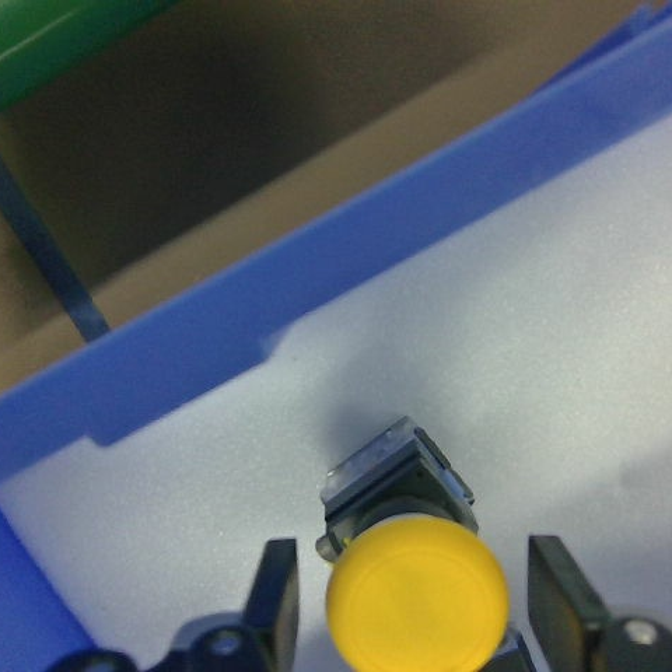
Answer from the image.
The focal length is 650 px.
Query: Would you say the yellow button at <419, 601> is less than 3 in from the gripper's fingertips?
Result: yes
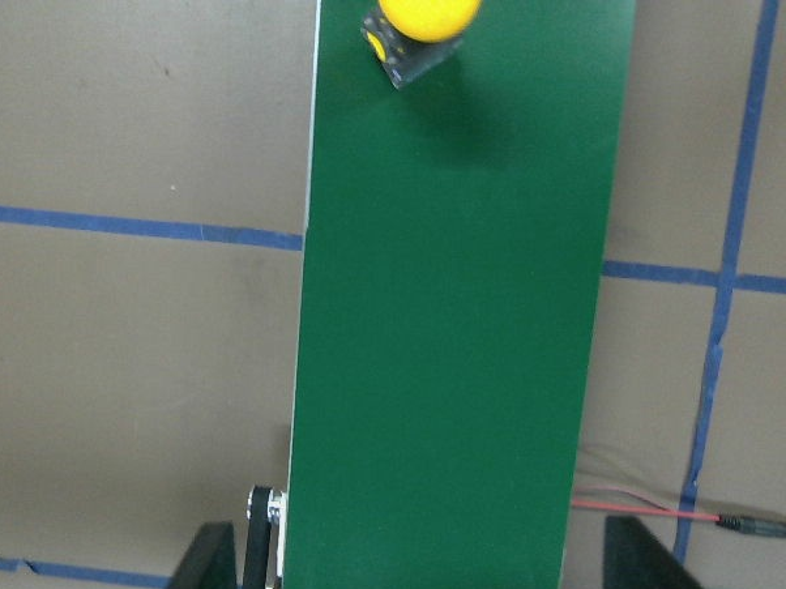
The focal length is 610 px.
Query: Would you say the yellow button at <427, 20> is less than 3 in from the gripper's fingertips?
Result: no
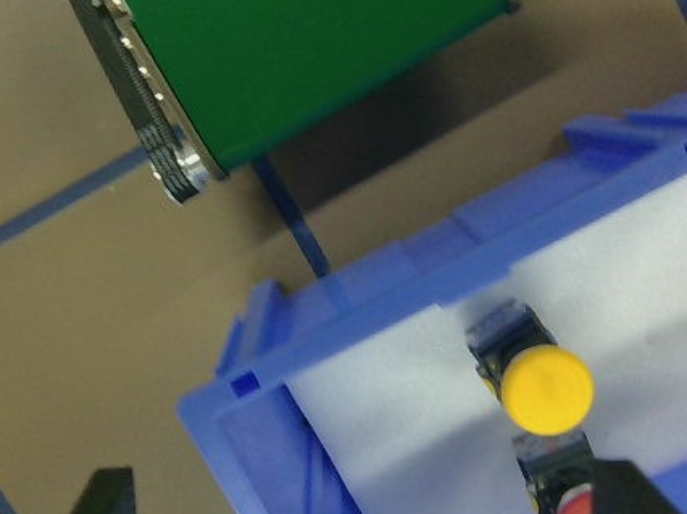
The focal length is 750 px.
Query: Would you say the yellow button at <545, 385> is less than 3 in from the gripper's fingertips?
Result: no
